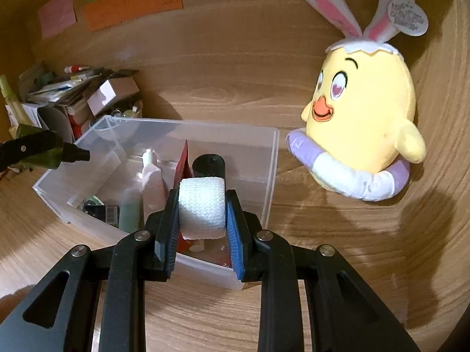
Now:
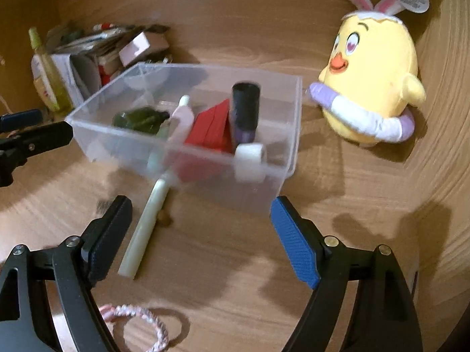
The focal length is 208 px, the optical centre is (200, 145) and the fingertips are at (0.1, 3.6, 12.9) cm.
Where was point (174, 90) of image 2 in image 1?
[145, 140]
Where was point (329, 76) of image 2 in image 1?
[312, 124]
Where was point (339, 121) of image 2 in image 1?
[322, 181]
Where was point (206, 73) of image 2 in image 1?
[174, 127]
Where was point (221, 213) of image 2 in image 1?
[192, 287]
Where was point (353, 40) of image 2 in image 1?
[339, 82]
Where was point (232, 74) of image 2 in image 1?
[201, 128]
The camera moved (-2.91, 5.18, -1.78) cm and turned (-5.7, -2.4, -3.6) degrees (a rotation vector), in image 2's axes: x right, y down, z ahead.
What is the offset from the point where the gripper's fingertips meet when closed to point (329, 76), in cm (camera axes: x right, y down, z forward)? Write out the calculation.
In image 1: (312, 124)
Lens distortion: too large to triangulate
Depth ~ 21.6 cm
Right of the camera ~ 16.3 cm
Down from the camera ~ -8.7 cm
Offset = (right, down, depth) - fingertips = (16.3, -8.7, 21.6) - (0.1, 3.6, 12.9) = (16.2, -12.3, 8.7) cm
Between the fingers? no
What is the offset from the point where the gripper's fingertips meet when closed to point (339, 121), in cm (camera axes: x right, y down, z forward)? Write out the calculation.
In image 1: (322, 181)
Lens distortion: too large to triangulate
Depth ~ 20.7 cm
Right of the camera ~ 16.6 cm
Down from the camera ~ -2.9 cm
Offset = (right, down, depth) - fingertips = (16.6, -2.9, 20.7) - (0.1, 3.6, 12.9) = (16.5, -6.5, 7.8) cm
Between the fingers? no
